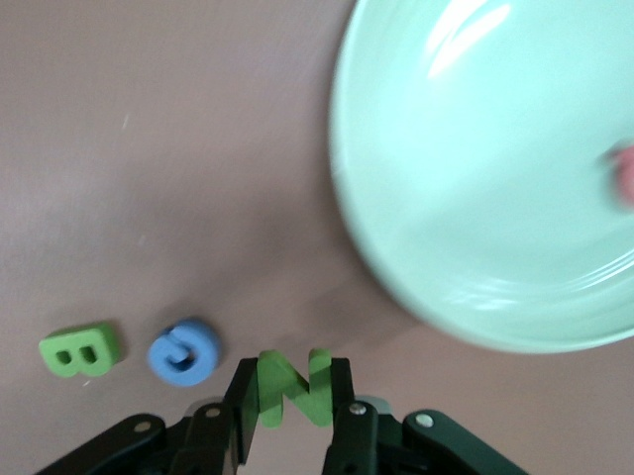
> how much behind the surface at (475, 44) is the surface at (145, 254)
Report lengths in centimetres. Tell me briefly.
2.3 centimeters.
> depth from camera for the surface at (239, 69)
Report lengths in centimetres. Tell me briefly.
The surface at (239, 69) sits about 15.7 centimeters away.
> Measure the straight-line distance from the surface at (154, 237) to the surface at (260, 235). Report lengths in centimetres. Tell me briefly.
About 4.9 centimeters.
